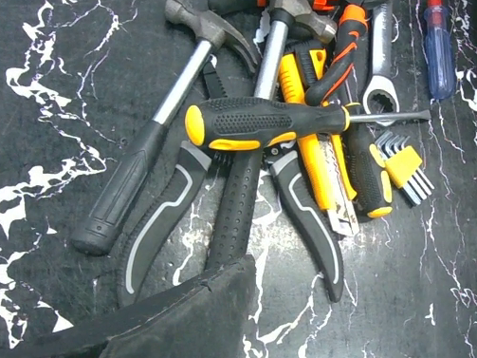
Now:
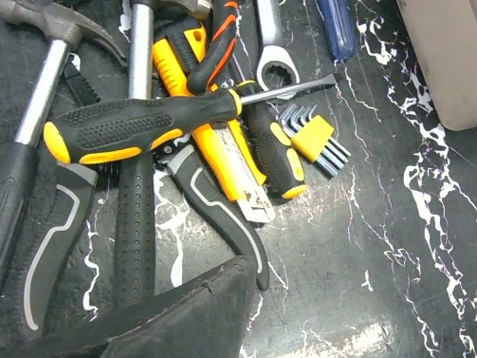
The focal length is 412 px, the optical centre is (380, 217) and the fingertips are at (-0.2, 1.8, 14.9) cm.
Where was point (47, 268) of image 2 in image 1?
[153, 238]
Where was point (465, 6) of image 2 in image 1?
out of view
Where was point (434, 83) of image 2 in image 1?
out of view
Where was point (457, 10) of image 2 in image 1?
out of view
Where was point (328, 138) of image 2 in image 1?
[416, 168]
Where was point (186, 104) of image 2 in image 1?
[305, 112]
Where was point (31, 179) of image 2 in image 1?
[156, 156]
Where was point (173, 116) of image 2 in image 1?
[293, 119]
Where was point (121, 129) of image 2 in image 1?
[251, 122]
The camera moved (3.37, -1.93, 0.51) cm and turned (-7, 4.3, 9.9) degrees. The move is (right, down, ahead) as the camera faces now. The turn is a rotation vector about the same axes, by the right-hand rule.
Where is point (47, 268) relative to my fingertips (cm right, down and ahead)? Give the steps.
Same point in image 1: (153, 238)
Lens distortion: small
Without the rotation = (153, 238) rotated by (7, -4.3, -9.9) degrees = (115, 231)
Parallax in x = 115 − 47 = 68 px
Pixels from centre = 115 − 380 = -265 px
Depth = (focal length × move right − pixels from centre × move ahead) ÷ parallax = (412 × 3.37 − (-265) × 0.51) ÷ 68 = (1388.44 − (-135.15)) ÷ 68 = 1523.59 ÷ 68 = 22.4 cm
Right of the camera ≈ -18.4 cm
Down from the camera ≈ 2.8 cm
From the fingertips = (right, down, depth) − fingertips = (-18.4, 2.8, 22.4) − (-0.2, 1.8, 14.9) = (-18.2, 1.0, 7.5) cm
Between the fingers? no
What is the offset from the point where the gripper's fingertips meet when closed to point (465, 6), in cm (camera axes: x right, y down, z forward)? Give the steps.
Same point in image 1: out of view, so can't triangulate
Depth ≈ 29.4 cm
Right of the camera ≈ 6.1 cm
Down from the camera ≈ -15.3 cm
From the fingertips = (right, down, depth) − fingertips = (6.1, -15.3, 29.4) − (-0.2, 1.8, 14.9) = (6.3, -17.1, 14.5) cm
Between the fingers? no
